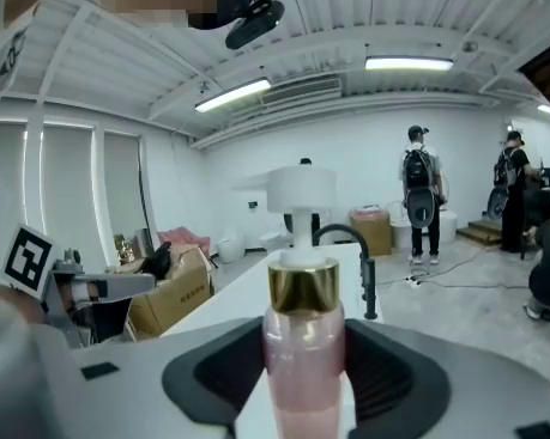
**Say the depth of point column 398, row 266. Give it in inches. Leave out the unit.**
73.7

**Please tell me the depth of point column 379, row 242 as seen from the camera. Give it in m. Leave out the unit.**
2.334

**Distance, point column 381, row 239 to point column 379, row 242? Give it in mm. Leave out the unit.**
50

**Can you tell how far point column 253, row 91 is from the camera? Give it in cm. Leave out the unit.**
225.7

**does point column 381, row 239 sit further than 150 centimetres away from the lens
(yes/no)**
yes

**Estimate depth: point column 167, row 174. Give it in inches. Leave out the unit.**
127.9

